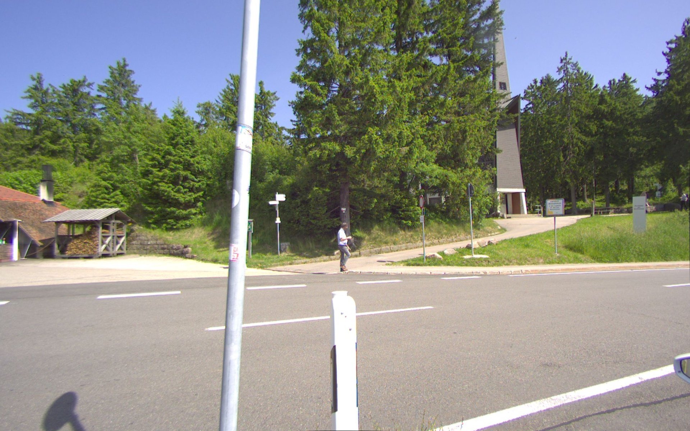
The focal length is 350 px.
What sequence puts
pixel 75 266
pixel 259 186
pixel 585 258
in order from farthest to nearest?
1. pixel 259 186
2. pixel 585 258
3. pixel 75 266

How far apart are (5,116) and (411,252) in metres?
64.6

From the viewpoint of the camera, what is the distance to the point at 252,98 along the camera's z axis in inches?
53.1

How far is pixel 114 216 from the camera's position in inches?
886

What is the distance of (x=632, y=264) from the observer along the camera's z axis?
51.1 feet

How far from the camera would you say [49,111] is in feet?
170

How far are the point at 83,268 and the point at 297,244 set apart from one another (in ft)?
30.7

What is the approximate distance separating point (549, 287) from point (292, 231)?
15229mm

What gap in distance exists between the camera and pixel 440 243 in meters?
20.2

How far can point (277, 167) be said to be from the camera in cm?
2844

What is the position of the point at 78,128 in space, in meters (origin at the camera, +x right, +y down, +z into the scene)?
(-40.31, -12.84, 52.96)

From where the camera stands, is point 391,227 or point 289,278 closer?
point 289,278

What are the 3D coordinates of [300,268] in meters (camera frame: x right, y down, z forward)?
(-1.99, 2.02, 14.92)

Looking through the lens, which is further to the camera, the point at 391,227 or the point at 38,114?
the point at 38,114

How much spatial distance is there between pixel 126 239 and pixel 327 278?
63.4ft

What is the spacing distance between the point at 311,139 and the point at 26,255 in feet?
60.6

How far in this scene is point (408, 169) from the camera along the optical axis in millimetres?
23107

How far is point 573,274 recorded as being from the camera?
38.0 feet

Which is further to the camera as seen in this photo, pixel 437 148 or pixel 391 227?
pixel 437 148

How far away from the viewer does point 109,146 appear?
25863mm

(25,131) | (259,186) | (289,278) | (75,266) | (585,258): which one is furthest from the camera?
(25,131)

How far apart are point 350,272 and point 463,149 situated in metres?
15.1

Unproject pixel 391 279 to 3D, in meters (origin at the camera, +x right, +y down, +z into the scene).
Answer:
(1.22, 1.67, 9.93)
